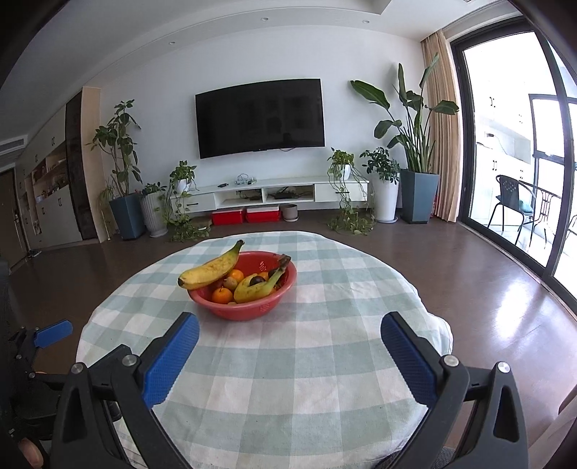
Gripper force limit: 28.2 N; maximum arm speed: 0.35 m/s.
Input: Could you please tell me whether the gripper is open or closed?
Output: It is open.
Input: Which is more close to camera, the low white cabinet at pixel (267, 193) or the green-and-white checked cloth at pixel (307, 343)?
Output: The green-and-white checked cloth.
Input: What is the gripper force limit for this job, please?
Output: The gripper force limit is 28.2 N.
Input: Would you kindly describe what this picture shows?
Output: Gripper fingers reach toward a round table with a checked cloth and a red bowl of fruit, in a living room with potted plants, a wall-mounted TV and a glass door.
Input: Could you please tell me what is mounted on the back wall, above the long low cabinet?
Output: It is a large black flat-screen TV.
